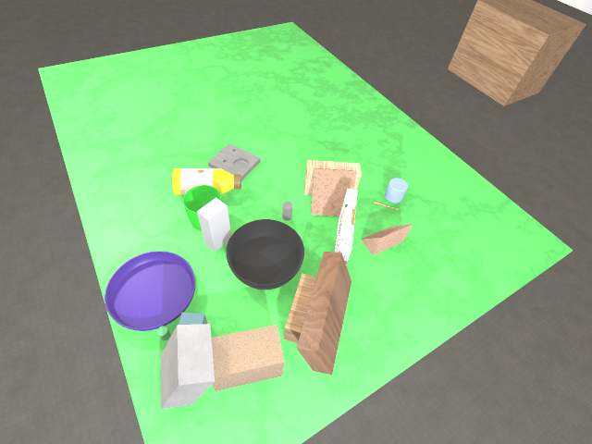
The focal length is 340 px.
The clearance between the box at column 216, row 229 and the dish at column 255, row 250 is 0.015m.
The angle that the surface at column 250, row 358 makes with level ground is 0°.
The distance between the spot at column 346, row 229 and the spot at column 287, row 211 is 0.143m.
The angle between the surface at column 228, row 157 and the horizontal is 1°.
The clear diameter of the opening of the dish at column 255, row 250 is 0.128m.
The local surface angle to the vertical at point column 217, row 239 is 0°.
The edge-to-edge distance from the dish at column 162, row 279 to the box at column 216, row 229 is 0.051m.
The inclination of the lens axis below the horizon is 52°.
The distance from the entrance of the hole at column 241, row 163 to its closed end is 0.006m.
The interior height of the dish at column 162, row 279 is 0.018m.
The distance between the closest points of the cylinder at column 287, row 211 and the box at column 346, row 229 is 0.092m.
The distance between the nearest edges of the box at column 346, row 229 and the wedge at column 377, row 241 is 0.028m.
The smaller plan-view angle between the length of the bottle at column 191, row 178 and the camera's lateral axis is 4°.
